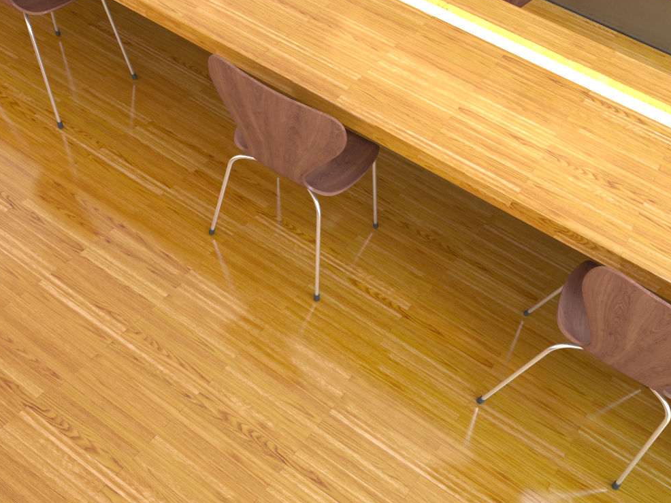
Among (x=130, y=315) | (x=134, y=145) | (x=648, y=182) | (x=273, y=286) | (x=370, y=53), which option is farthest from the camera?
(x=134, y=145)

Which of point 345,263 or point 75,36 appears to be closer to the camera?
point 345,263

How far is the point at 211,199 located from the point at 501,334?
1.04 meters

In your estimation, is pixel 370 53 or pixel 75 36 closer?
pixel 370 53

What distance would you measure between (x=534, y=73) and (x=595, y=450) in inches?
41.6

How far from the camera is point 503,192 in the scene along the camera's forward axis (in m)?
1.37

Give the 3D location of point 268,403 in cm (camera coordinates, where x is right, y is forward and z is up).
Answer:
(-18, 163, -41)

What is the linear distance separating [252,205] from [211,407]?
0.72 metres

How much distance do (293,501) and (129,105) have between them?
1.54 meters

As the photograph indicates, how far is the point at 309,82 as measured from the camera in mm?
1514

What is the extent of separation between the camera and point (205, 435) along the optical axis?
156cm

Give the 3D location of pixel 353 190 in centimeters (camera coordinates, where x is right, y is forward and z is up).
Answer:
(6, 214, 21)

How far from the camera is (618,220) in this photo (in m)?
1.36

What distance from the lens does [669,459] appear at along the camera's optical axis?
5.52 ft

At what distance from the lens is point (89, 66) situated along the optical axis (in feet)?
7.71

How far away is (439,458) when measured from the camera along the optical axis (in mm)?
1605

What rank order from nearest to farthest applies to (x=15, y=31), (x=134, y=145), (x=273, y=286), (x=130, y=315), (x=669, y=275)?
(x=669, y=275)
(x=130, y=315)
(x=273, y=286)
(x=134, y=145)
(x=15, y=31)

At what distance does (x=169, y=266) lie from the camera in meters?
1.85

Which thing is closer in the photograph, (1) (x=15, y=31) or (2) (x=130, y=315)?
(2) (x=130, y=315)

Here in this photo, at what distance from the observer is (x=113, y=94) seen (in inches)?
89.4

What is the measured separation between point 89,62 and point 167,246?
0.95 meters

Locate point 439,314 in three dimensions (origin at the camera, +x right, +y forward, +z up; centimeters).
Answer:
(32, 187, -20)

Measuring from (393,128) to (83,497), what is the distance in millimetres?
1152
